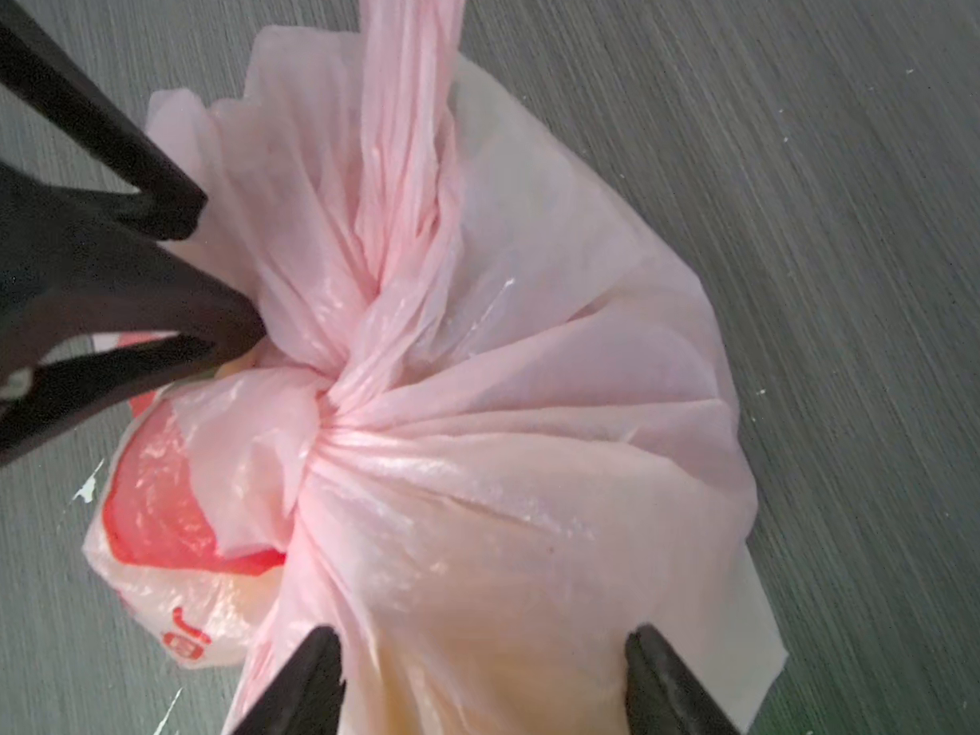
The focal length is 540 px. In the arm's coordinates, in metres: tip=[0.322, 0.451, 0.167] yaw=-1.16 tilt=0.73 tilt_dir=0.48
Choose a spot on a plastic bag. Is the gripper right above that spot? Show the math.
Plastic bag: at (464, 478)
Going straight down, the gripper lands at: (501, 560)
Gap right in the picture ≈ -0.004 m
Gap up in the picture ≈ 0.028 m
Picture right, in the arm's axes = (cos(yaw), sin(yaw)) = (cos(-1.16), sin(-1.16)) = (0.399, -0.917)
Picture up, in the arm's axes = (-sin(yaw), cos(yaw)) = (0.917, 0.399)
Move = gap right · picture right + gap up · picture up = -0.004 · (0.399, -0.917) + 0.028 · (0.917, 0.399) = (0.024, 0.015) m
Target = tip + move = (0.322, 0.451) + (0.024, 0.015) = (0.346, 0.466) m
Length of the move = √(0.024² + 0.015²) = 0.028 m
Lined up (within 0.02 m)? 0.028 ≥ 0.02, so no
